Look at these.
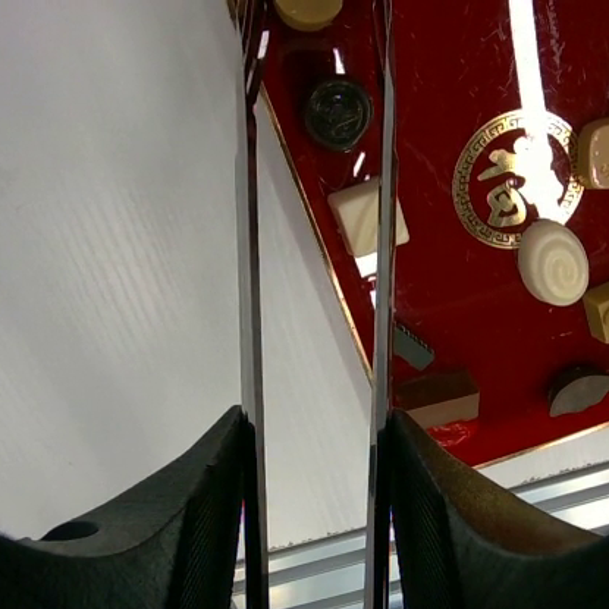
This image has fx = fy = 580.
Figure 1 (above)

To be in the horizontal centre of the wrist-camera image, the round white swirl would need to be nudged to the left.
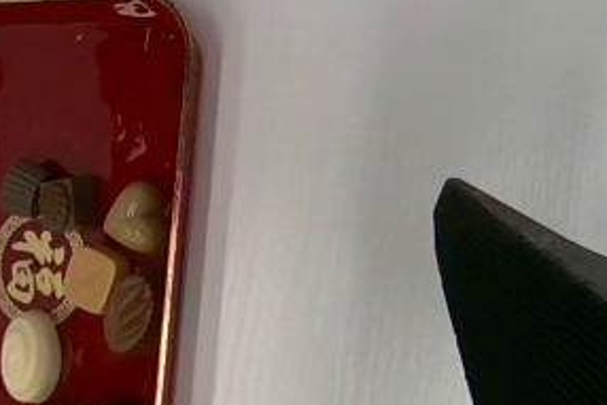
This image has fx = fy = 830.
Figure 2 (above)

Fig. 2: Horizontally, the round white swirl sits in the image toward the left.
